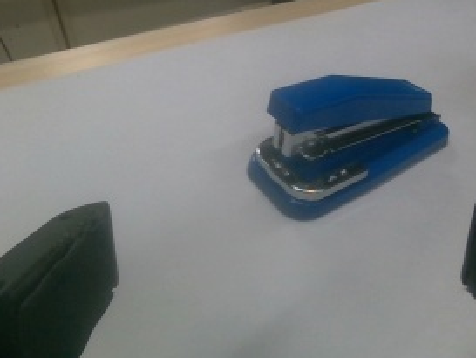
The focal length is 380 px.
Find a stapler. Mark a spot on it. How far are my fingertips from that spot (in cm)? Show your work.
Where the fingertips would meet: at (283, 217), depth ≈ 11.4 cm
Stapler: at (360, 126), depth ≈ 21.6 cm
Ahead = object depth - fingertip depth = 21.6 - 11.4 = 10.2 cm
Right of the fingertips ≈ 5.2 cm
Down from the fingertips ≈ -4.5 cm
Straight-line distance = √(ahead² + right² + down²) = √(10.2² + 5.2² + (-4.5)²) = 12.3 cm
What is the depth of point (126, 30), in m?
1.413
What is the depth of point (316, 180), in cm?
20.1
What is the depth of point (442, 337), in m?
0.157
